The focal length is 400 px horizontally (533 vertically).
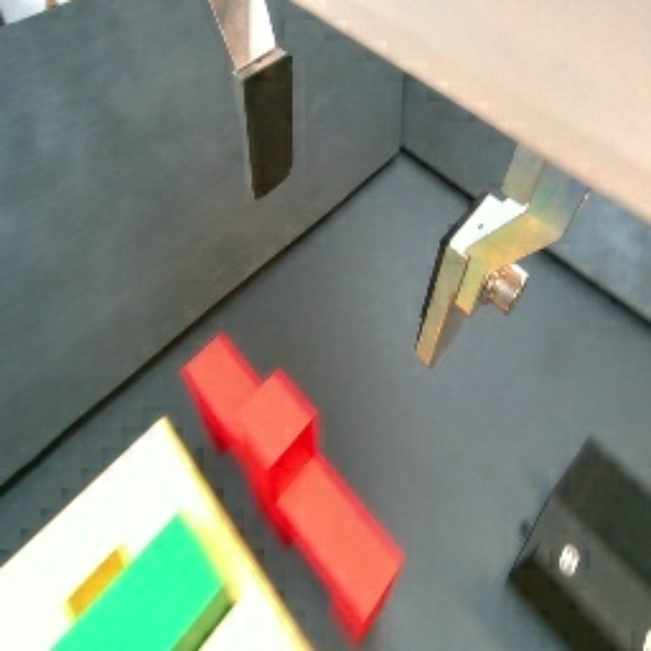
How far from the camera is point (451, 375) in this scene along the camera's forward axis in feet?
1.09

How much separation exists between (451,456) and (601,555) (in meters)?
0.10

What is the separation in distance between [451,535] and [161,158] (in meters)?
0.31

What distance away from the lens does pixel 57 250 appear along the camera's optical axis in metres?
0.29

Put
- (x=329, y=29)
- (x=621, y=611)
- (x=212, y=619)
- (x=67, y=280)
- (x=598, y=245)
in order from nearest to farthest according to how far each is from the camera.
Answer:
(x=212, y=619), (x=621, y=611), (x=67, y=280), (x=598, y=245), (x=329, y=29)

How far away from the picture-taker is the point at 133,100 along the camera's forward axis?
319mm

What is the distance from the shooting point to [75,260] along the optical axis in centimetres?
30.1

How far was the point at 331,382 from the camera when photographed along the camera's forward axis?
0.33m

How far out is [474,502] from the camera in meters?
0.28

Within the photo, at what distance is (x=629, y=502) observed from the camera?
25.1 cm

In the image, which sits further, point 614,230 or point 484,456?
point 614,230

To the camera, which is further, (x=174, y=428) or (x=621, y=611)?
(x=174, y=428)

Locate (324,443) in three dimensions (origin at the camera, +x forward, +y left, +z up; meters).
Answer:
(0.303, -0.005, -0.066)

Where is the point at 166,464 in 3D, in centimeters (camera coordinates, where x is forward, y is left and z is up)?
(23.8, 9.1, -6.1)

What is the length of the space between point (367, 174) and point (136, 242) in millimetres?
252

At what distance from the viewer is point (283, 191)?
39.0 centimetres

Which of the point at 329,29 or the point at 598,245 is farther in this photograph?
the point at 329,29

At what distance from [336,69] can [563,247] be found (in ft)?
0.87

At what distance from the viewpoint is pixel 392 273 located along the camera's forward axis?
388 mm

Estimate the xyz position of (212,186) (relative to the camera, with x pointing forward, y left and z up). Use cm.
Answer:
(35.4, 9.4, 9.5)

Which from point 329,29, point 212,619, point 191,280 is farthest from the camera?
point 329,29

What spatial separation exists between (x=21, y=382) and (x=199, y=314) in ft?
0.44

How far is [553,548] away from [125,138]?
0.39 m
